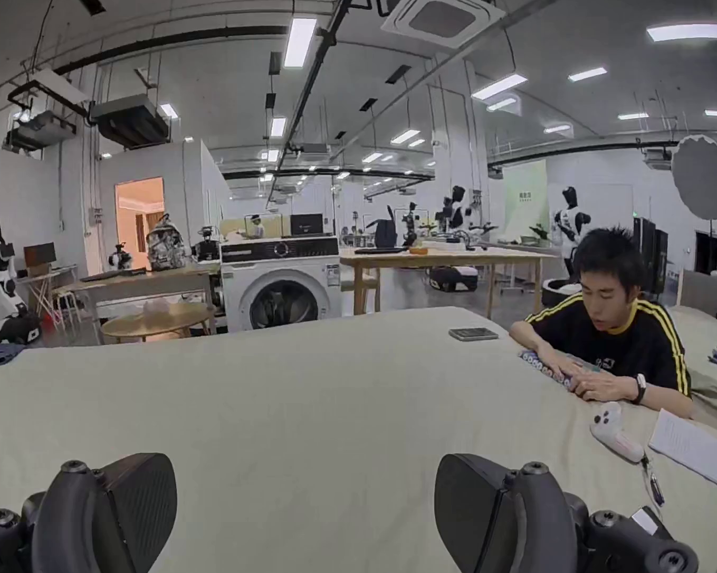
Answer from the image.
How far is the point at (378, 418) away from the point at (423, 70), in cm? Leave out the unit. 862.0
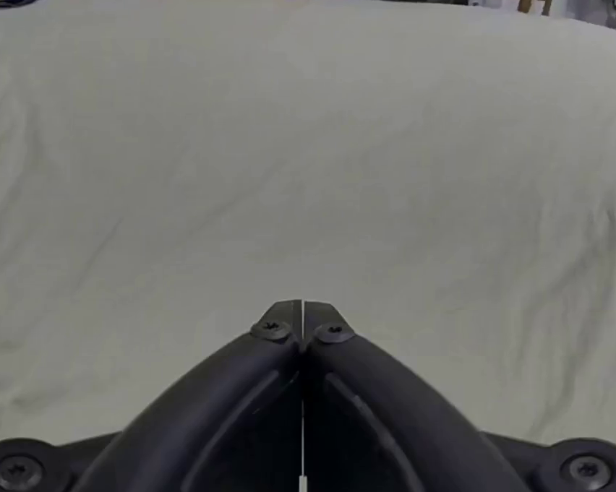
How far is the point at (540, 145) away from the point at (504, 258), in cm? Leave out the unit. 18.3
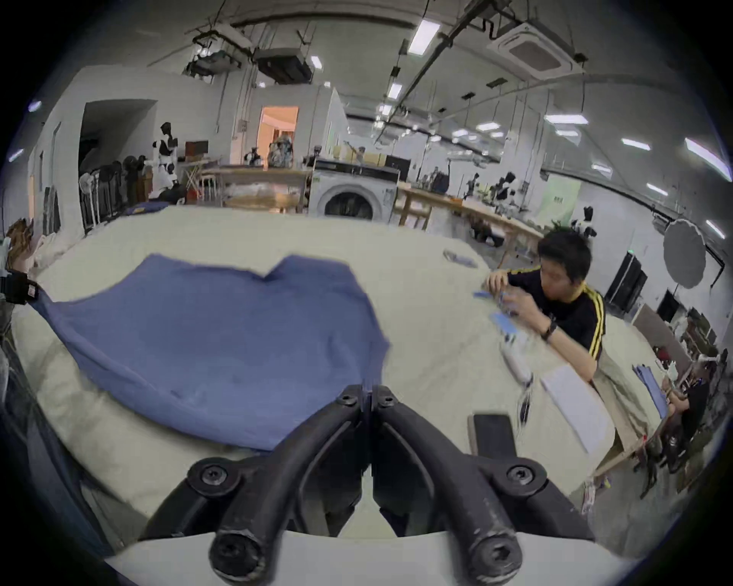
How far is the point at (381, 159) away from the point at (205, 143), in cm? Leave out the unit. 580.4
